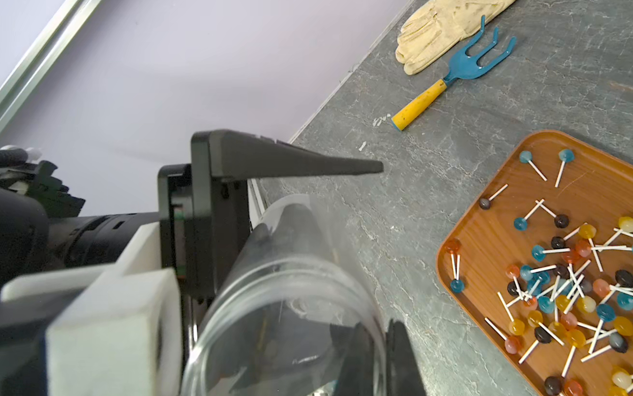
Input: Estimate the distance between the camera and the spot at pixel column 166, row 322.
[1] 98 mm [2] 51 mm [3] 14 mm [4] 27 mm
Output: 1
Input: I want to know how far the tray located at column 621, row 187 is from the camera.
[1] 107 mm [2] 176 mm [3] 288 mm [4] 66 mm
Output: 3
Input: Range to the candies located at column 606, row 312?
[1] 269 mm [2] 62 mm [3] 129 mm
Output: 1
